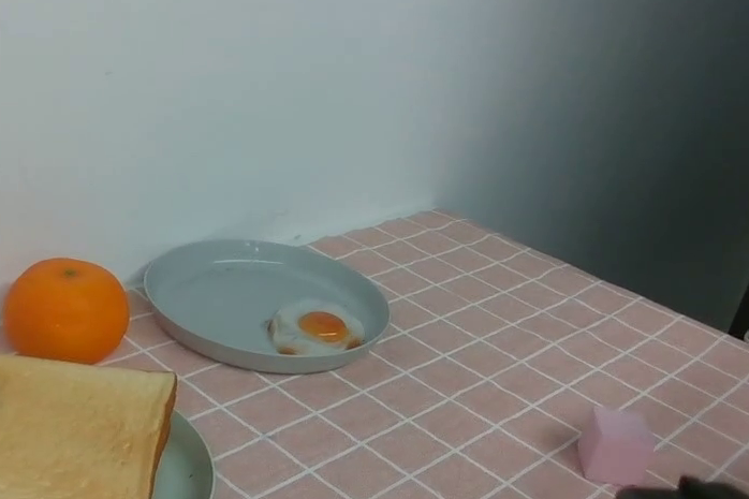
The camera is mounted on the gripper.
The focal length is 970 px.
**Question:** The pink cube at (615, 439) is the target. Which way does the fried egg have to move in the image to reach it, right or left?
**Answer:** right

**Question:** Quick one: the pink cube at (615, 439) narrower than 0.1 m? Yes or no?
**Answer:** Yes.

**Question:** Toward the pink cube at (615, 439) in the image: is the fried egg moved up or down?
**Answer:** down

